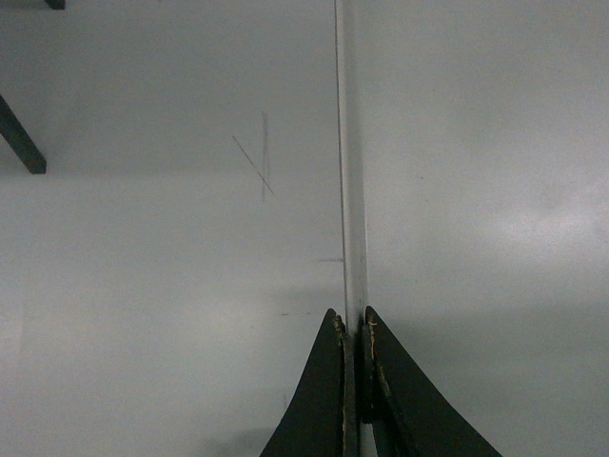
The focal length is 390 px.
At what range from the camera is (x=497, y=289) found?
0.11 metres

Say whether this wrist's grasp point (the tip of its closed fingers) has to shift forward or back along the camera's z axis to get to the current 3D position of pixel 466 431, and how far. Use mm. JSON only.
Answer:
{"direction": "back", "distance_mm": 37}

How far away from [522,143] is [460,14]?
0.05 m

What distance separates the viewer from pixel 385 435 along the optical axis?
77mm

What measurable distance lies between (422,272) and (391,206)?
22mm

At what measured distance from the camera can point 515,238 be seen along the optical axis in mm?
116

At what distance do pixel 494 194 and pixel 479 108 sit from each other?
2.8cm

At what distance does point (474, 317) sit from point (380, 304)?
26 millimetres

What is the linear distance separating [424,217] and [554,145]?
50 mm

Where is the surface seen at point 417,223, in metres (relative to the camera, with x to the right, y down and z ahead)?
(0.030, -0.004, 0.113)

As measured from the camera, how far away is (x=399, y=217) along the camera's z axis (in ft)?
0.38

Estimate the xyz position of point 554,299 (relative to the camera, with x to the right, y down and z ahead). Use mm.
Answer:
(70, 18, 112)

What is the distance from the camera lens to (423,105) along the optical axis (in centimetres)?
11.9

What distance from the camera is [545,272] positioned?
4.51 inches

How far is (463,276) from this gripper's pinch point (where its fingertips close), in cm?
3.7

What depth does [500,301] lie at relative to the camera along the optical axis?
11.0cm

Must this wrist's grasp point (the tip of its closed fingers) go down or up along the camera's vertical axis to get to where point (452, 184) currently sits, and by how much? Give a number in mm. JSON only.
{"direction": "up", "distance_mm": 38}

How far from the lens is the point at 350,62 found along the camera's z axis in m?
0.13

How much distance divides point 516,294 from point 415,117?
0.06 meters

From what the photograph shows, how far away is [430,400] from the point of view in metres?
0.07

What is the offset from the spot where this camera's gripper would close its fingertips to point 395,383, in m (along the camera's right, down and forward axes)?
(0.007, 0.005, -0.027)

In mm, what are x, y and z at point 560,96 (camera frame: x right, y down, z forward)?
(79, -45, 124)
